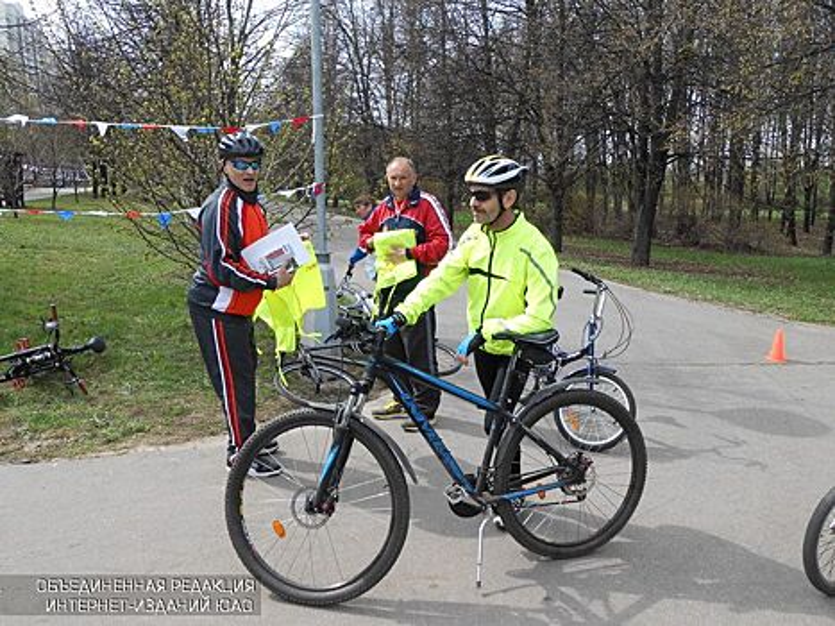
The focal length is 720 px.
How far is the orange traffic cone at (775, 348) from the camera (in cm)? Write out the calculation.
Edge pixels: (778, 328), (778, 363)
Physical size ≈ 36.6 cm
Size in pixels = 363 − 328 = 35 px
Distance from the camera = focal length × physical size / size in pixels = 720 × 36.6 / 35 = 752.9 cm
